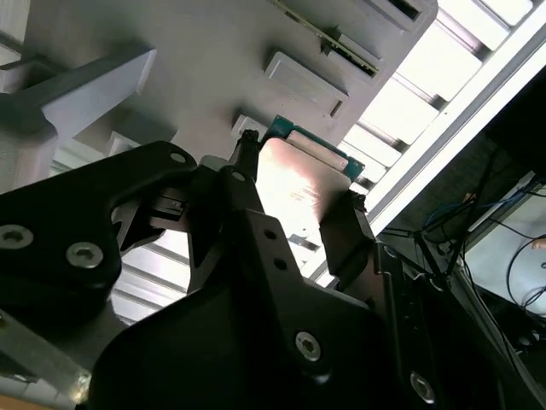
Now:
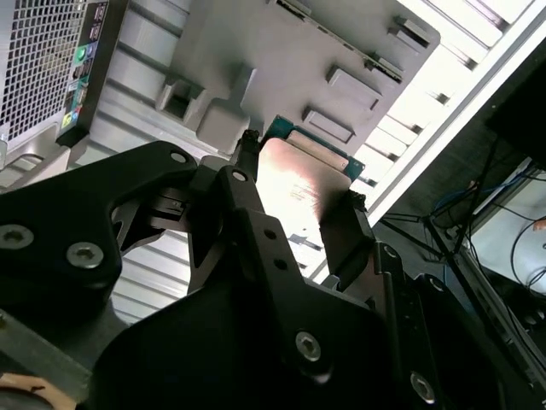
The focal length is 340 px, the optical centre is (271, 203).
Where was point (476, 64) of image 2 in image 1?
[489, 52]
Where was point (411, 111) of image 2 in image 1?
[393, 120]
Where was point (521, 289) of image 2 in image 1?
[516, 309]
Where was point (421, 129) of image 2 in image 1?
[408, 143]
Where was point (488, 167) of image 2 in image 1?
[486, 180]
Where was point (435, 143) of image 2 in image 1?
[426, 165]
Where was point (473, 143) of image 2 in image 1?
[470, 152]
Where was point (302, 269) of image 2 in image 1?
hidden
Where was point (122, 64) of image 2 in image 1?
out of view
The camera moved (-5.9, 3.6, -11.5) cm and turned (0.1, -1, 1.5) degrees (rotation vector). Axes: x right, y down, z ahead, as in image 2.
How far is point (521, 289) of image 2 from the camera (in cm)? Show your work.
Match in image 1: (516, 309)
Lens distortion: small
With the camera's turn undone = (516, 309) rotated by (-0.1, 1, -1.5) degrees = (528, 304)
Disparity in y = 304 - 289 = 15 px
Pixels from centre = 304 - 203 = 101 px
Depth = (focal length · move down - pixels from centre · move ahead) / disparity = (340 · 3.6 - 101 · (-11.5)) / 15 = (1224 - (-1161.5)) / 15 = 2385.5 / 15 = 159.0 cm
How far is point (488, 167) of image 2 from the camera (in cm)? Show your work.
Match in image 1: (486, 180)
Lens distortion: small
With the camera's turn undone = (486, 180) rotated by (-0.1, 1, -1.5) degrees = (494, 175)
Disparity in y = 175 - 167 = 8 px, too small to triangulate
Estimated depth ≈ 123.8 cm
